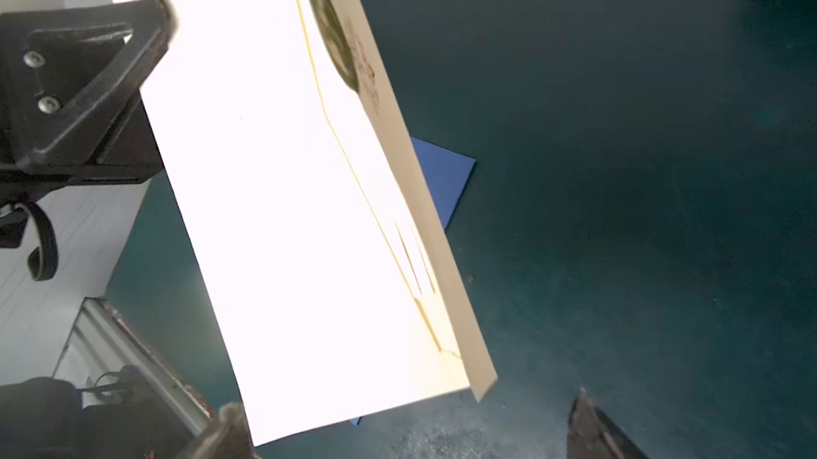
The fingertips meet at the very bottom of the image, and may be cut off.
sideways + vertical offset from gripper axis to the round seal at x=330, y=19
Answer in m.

Left: 0.027 meters and up: 0.074 meters.

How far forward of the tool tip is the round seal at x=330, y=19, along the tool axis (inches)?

3.9 inches.

